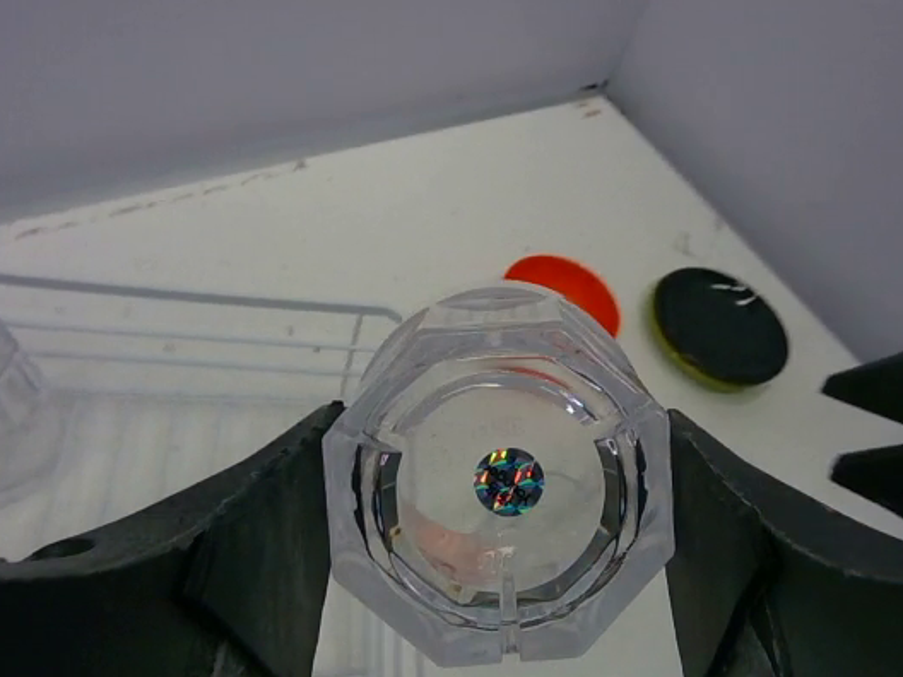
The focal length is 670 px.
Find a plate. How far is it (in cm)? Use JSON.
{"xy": [720, 323], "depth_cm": 69.1}
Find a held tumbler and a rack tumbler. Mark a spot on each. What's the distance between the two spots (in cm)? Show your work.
Held tumbler: pixel (500, 484), depth ~ 11.9 cm
Rack tumbler: pixel (4, 407), depth ~ 38.7 cm
Offset across the image ~ 30.6 cm
Depth offset = 38.7 - 11.9 = 26.8 cm
Total distance = sqrt(offset across the image**2 + depth offset**2) = sqrt(30.6**2 + 26.8**2) = 40.7 cm
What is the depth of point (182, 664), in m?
0.071
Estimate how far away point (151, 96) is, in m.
0.536
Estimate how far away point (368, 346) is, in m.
0.556
